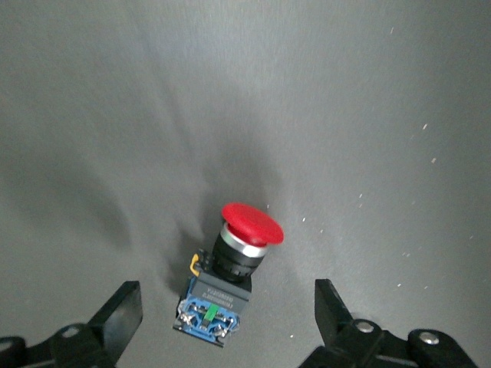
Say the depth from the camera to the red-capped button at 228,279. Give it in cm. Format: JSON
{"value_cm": 16.6}
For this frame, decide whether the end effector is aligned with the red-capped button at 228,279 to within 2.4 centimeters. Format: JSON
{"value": true}
